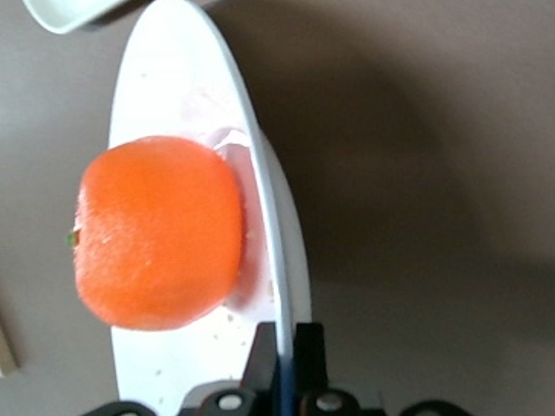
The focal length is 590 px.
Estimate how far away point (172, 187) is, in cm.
19.0
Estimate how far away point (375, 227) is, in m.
0.223
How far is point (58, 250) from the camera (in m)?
0.430
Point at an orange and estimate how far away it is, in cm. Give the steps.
Location: (158, 234)
Endpoints: (157, 136), (157, 329)
Apparent size = 329 - 136 = 193 px
True size: about 6.4 cm
Depth = focal length * true size / apparent size = 590 * 6.4 / 193 = 19.6 cm
